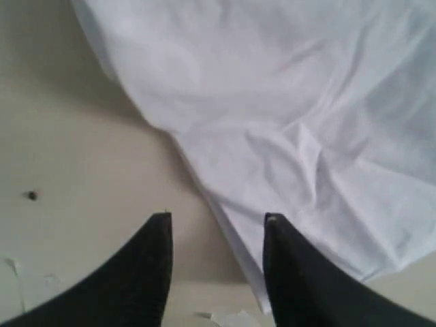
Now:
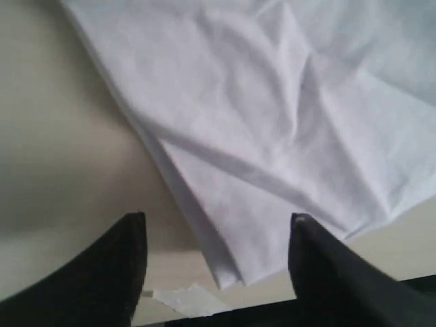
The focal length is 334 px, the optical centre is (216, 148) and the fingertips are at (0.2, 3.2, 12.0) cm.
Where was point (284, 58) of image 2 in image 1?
[303, 154]
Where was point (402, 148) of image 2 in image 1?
[403, 212]
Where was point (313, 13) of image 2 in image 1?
[321, 126]
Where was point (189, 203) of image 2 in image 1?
[239, 247]
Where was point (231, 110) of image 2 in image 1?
[268, 186]
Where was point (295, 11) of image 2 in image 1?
[308, 126]
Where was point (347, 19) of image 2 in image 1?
[346, 127]
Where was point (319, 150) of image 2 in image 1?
[334, 213]
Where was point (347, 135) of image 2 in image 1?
[355, 202]
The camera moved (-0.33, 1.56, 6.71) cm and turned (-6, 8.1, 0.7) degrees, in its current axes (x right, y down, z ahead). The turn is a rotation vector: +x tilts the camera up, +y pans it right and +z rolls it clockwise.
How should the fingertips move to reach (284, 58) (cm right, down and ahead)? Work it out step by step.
Same point in image 1: (303, 154)
Lens distortion: small
Without the rotation = (303, 154) rotated by (6, -8.1, -0.7) degrees = (254, 118)
Disparity in y = 118 − 58 = 60 px
Pixels from centre = 118 − 148 = -30 px
Depth = (focal length × move down − pixels from centre × move ahead) / disparity = (334 × 1.56 − (-30) × 6.71) / 60 = (521.04 − (-201.3)) / 60 = 722.34 / 60 = 12.0 cm
Right of the camera = (x − centre x) × depth / focal length = (284 − 216) × 12.0 / 334 = 2.4 cm
Down from the camera = (y − centre y) × depth / focal length = (58 − 148) × 12.0 / 334 = -3.2 cm
Offset = (right, down, depth) − fingertips = (2.4, -3.2, 12.0) − (0.2, 3.2, 12.0) = (2.2, -6.4, 0.0) cm
Would closing now pinch that exact spot? no
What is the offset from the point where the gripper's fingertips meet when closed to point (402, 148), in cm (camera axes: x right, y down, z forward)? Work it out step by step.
Same point in image 1: (403, 212)
Lens distortion: small
Without the rotation = (403, 212) rotated by (6, -8.1, -0.7) degrees = (344, 172)
Disparity in x = 344 − 402 = -58 px
Pixels from centre = 344 − 216 = 128 px
Depth = (focal length × move right − pixels from centre × move ahead) / disparity = (334 × (-0.33) − 128 × 6.71) / (-58) = (-110.22 − 858.88) / (-58) = -969.1 / (-58) = 16.7 cm
Right of the camera = (x − centre x) × depth / focal length = (402 − 216) × 16.7 / 334 = 9.3 cm
Down from the camera = (y − centre y) × depth / focal length = (148 − 148) × 16.7 / 334 = 0.0 cm
Offset = (right, down, depth) − fingertips = (9.3, 0.0, 16.7) − (0.2, 3.2, 12.0) = (9.1, -3.2, 4.7) cm
Would closing now pinch that exact spot? no
